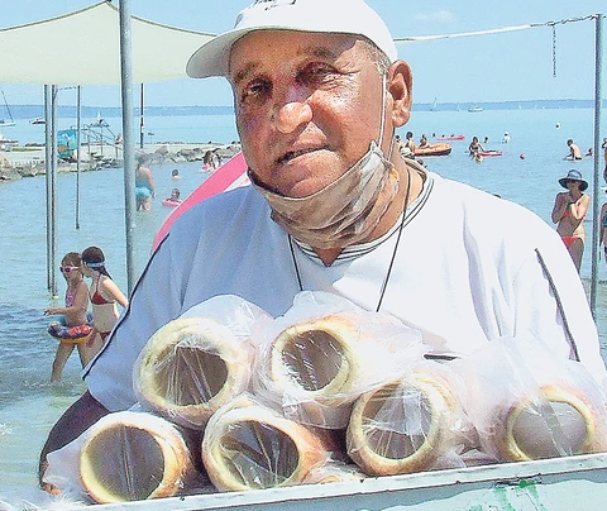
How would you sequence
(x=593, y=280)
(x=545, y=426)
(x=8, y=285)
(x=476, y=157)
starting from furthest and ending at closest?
(x=476, y=157) → (x=8, y=285) → (x=593, y=280) → (x=545, y=426)

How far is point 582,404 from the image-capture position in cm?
147

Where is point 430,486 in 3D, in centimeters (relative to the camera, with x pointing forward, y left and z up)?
(140, -16, -28)

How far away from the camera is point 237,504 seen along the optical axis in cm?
141

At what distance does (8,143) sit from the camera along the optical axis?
179 ft

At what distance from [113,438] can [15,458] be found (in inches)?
276

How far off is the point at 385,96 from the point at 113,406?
68 cm

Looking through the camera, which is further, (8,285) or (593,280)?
(8,285)

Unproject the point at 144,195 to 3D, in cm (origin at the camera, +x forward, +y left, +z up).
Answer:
(2379, 324, 122)

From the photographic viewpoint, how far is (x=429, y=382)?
153 cm

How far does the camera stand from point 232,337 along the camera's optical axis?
1618 mm

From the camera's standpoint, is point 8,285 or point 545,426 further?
point 8,285

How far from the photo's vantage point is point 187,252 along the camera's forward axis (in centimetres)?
200

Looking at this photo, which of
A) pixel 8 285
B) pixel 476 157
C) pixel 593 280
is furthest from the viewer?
pixel 476 157

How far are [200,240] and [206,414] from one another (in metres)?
0.49

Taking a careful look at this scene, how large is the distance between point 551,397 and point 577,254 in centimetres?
1284

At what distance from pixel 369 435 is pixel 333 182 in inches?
17.3

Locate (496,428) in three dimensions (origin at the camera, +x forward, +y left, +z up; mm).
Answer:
(1498, -251, -225)

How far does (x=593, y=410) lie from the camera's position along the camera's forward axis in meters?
1.47

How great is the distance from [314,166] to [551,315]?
1.40ft

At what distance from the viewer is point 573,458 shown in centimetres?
138

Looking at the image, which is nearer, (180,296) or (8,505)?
(8,505)

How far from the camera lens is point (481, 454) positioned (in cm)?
152
